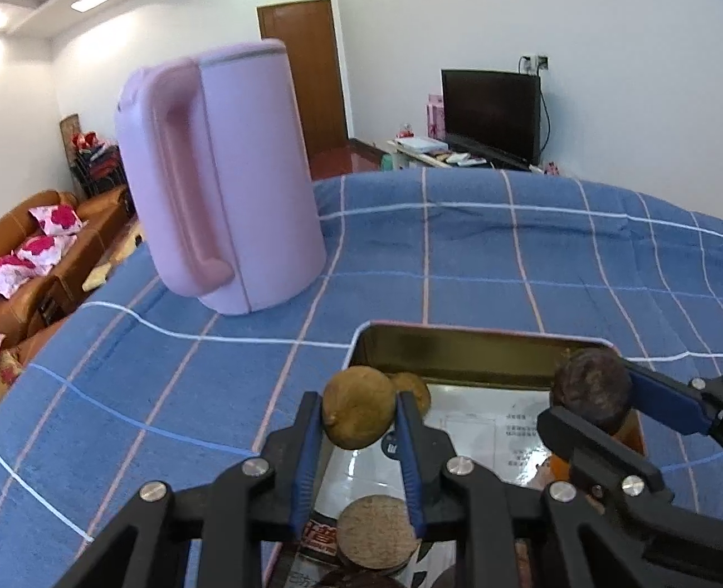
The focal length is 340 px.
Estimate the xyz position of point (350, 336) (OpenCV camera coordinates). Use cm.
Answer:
(-0.8, 3.1, 24.2)

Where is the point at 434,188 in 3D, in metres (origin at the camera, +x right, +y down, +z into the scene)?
(0.075, -0.109, 0.334)

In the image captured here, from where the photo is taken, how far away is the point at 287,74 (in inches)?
8.86

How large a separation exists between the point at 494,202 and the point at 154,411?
349 mm

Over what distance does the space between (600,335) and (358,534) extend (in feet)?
0.732

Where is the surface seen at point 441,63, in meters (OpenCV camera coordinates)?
(0.548, -1.596, 1.910)

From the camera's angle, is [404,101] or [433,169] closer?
[433,169]

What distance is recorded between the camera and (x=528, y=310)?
0.246 m

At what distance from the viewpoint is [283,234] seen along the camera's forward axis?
266mm

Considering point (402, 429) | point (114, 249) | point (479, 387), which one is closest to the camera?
point (402, 429)

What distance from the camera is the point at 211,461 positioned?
0.166 m

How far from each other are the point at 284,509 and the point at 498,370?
15.6cm

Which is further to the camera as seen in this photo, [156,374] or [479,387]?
[156,374]

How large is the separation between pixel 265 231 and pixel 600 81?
4.942ft

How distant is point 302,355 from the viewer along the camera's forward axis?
232 mm

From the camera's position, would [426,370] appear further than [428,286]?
No

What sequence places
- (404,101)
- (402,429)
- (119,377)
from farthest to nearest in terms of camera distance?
(404,101) → (119,377) → (402,429)

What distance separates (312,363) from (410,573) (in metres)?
0.146

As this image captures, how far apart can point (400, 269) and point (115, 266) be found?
1.414 metres

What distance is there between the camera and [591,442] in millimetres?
83

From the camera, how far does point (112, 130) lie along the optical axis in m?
2.830

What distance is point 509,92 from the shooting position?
130.6cm

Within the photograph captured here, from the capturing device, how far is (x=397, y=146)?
209.8cm
